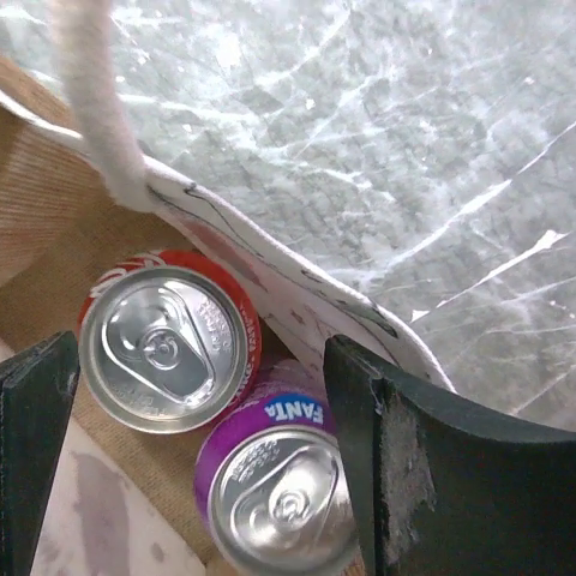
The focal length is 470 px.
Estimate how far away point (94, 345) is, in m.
0.152
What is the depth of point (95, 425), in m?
0.266
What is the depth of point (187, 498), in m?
0.266
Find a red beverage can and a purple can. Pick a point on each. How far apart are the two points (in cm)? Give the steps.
Red beverage can: pixel (169, 330), depth ≈ 15.2 cm
Purple can: pixel (271, 486), depth ≈ 15.3 cm
Gap across the image ≈ 6.1 cm
Depth gap = 15.3 - 15.2 = 0.1 cm
Distance = sqrt(gap across the image^2 + depth gap^2) = sqrt(6.1^2 + 0.1^2) = 6.1 cm
